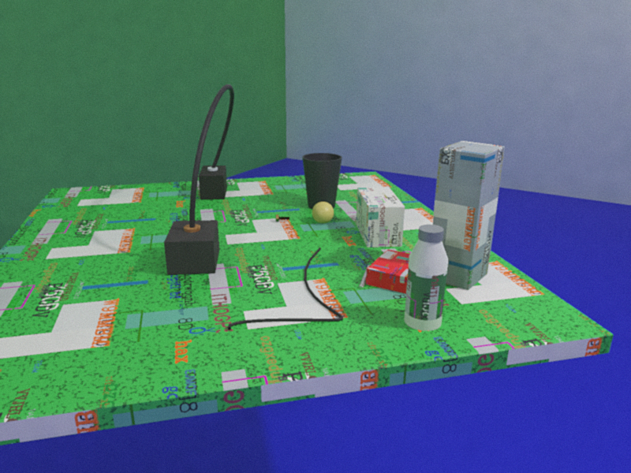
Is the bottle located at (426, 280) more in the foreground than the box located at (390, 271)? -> yep
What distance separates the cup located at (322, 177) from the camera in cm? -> approximately 107.9 centimeters
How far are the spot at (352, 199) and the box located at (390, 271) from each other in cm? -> approximately 45.7 centimeters
